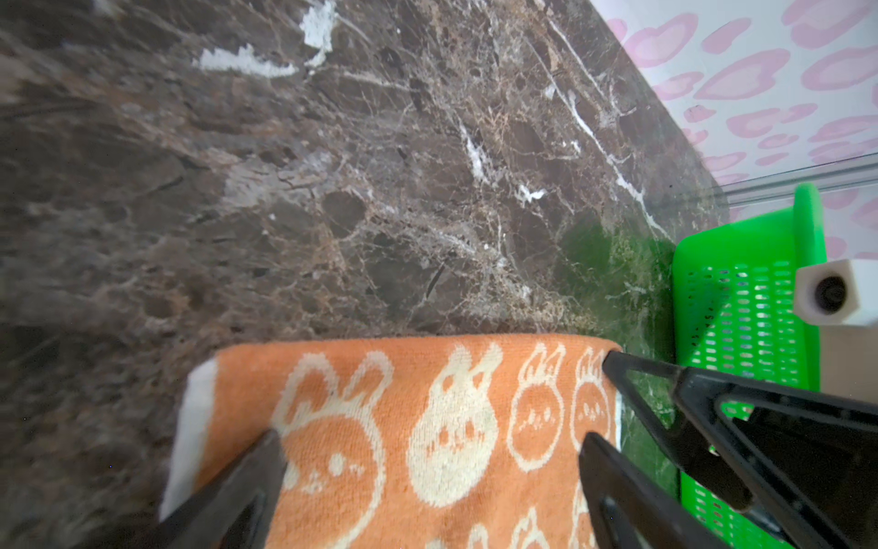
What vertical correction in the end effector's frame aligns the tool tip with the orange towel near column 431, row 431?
Shift 2.6 cm down.
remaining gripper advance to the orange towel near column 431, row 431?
I'd say 2.7 cm.
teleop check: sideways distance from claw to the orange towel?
0.3 cm right.
